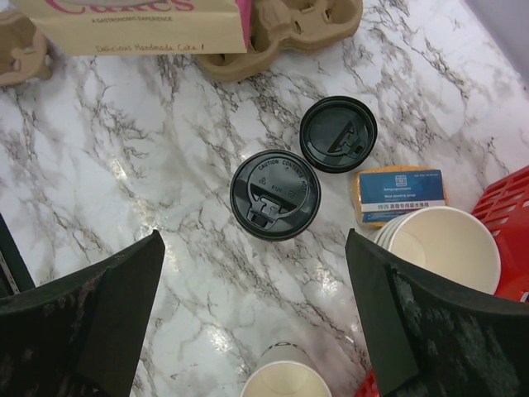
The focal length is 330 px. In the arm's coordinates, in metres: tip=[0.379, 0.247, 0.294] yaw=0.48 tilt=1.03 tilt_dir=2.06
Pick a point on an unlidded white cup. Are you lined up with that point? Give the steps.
Unlidded white cup: pixel (285, 372)
Spot straight below the gripper: (268, 250)
Gap right in the image ≈ 0.018 m
Gap up in the image ≈ -0.119 m
Image right, in the arm's axes = (cos(yaw), sin(yaw)) = (cos(0.48), sin(0.48)) = (0.887, 0.462)
Image up, in the arm's axes = (-sin(yaw), cos(yaw)) = (-0.462, 0.887)
Move = gap right * image right + gap up * image up = 0.018 * (0.887, 0.462) + (-0.119) * (-0.462, 0.887) = (0.071, -0.097) m
Goal = tip + move = (0.379, 0.247) + (0.071, -0.097) = (0.450, 0.150) m
Length of the move = sqrt(0.071^2 + (-0.097)^2) = 0.120 m
Lined up (within 0.02 m)? 0.120 >= 0.02, so no
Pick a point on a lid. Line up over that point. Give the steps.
Lid: pixel (339, 126)
Spot straight below the gripper: (268, 250)
Gap right in the image ≈ 0.092 m
Gap up in the image ≈ 0.151 m
Image right, in the arm's axes = (cos(yaw), sin(yaw)) = (cos(0.48), sin(0.48)) = (0.887, 0.462)
Image up, in the arm's axes = (-sin(yaw), cos(yaw)) = (-0.462, 0.887)
Move = gap right * image right + gap up * image up = 0.092 * (0.887, 0.462) + 0.151 * (-0.462, 0.887) = (0.012, 0.176) m
Goal = tip + move = (0.379, 0.247) + (0.012, 0.176) = (0.391, 0.423) m
Length of the move = sqrt(0.012^2 + 0.176^2) = 0.176 m
Lined up to begin with (within 0.02 m)? 0.176 >= 0.02, so no
